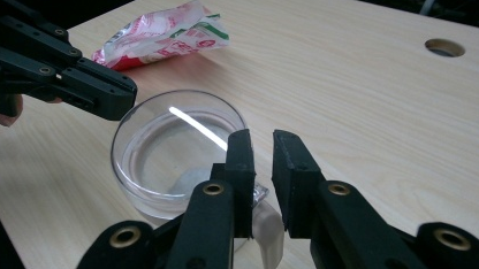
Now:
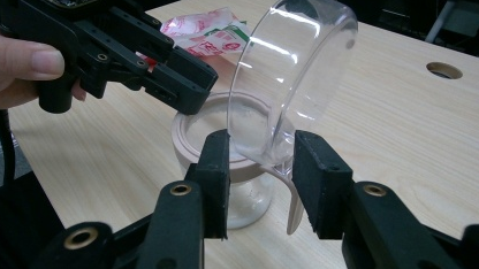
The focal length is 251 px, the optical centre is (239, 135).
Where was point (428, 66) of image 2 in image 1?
[427, 43]
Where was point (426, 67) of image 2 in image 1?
[425, 45]
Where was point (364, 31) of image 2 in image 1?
[354, 9]
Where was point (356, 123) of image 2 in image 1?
[349, 120]
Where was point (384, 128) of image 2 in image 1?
[380, 123]
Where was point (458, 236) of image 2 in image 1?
hidden
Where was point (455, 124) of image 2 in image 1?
[459, 111]
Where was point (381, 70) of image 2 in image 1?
[375, 54]
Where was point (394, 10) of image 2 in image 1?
out of view
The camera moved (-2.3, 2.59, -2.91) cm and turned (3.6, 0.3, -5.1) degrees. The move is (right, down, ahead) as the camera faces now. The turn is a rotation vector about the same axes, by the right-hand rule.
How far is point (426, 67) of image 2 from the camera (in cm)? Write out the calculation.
Match in image 1: (425, 45)
Lens distortion: small
With the camera's turn undone = (425, 45) rotated by (-3.6, -0.3, 5.1) degrees = (426, 79)
Disparity in y = 79 - 67 = 12 px
Pixels from centre = 79 - 135 = -56 px
Depth = (focal length * move down - pixels from centre * move ahead) / disparity = (251 * 2.59 - (-56) * (-2.91)) / 12 = (650.09 - 162.96) / 12 = 487.13 / 12 = 40.6 cm
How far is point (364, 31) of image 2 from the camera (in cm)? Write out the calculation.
Match in image 1: (354, 9)
Lens distortion: small
With the camera's turn undone = (354, 9) rotated by (-3.6, -0.3, 5.1) degrees = (359, 39)
Disparity in y = 39 - 31 = 8 px, too small to triangulate
Depth by eye: about 48.5 cm
